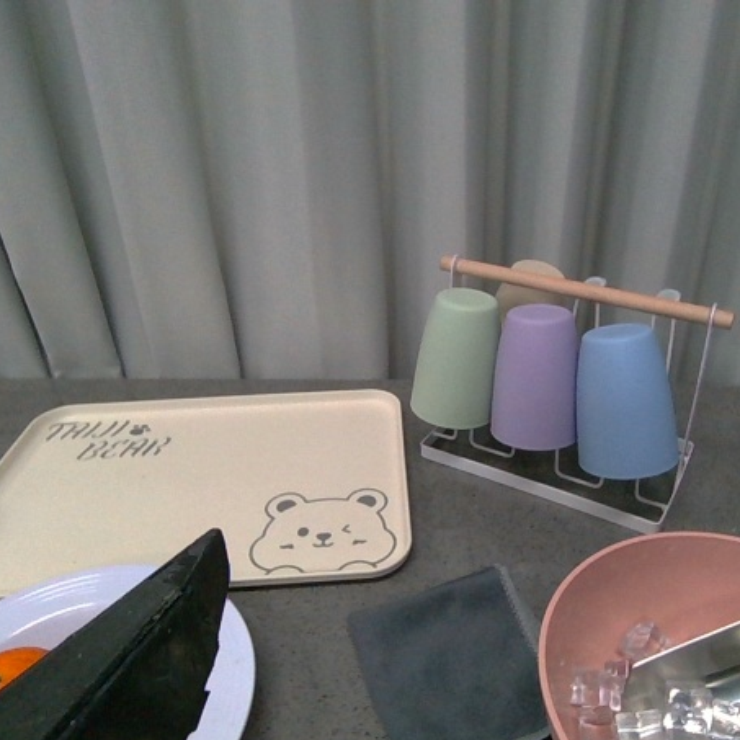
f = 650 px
> In the gripper frame, how far must I translate up or down so I'm aligned with the grey cloth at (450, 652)?
Down by 29.1 centimeters.
> I need the approach-axis distance from the fingertips to the grey cloth.
21.3 centimeters.
